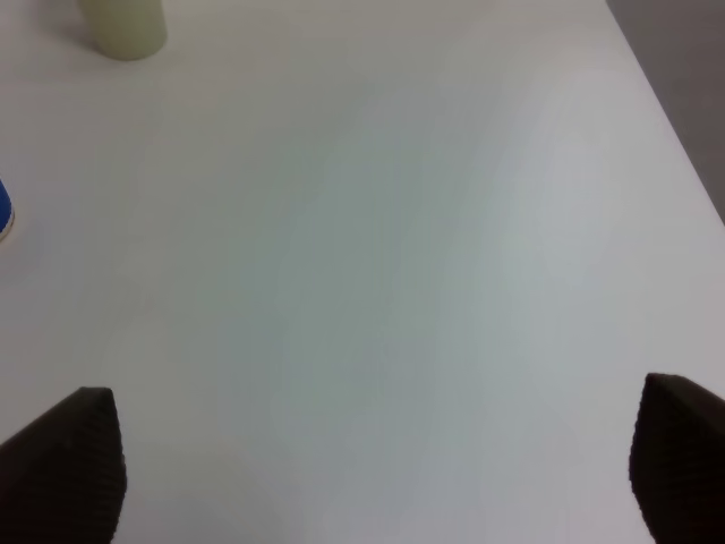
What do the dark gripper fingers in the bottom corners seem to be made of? They seem to be made of dark plastic or rubber.
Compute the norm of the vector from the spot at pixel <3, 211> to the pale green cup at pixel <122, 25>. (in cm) 17.2
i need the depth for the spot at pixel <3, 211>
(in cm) 39.5
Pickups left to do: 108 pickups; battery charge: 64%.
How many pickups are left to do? There are 108 pickups left to do.
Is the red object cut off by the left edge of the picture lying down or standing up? The object cut off by the left edge is blue, not red, and too little of it shows to tell how it is resting.
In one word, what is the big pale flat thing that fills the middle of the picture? Table
